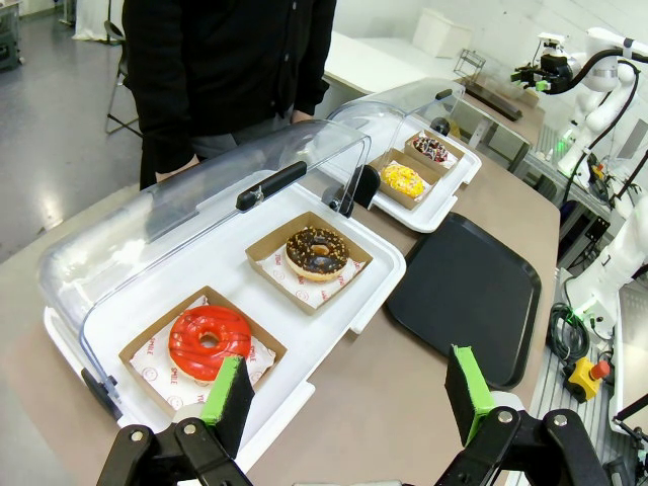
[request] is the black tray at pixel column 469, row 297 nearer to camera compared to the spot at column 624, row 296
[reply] yes
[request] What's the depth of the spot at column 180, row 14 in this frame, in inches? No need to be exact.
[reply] 16 in, roughly.
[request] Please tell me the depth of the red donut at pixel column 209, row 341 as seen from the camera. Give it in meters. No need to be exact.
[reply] I'd estimate 0.39 m.
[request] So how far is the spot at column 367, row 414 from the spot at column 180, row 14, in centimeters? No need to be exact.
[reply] Around 60 cm.
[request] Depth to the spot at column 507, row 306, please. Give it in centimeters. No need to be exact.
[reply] Approximately 61 cm.
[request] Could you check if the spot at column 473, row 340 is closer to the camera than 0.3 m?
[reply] no
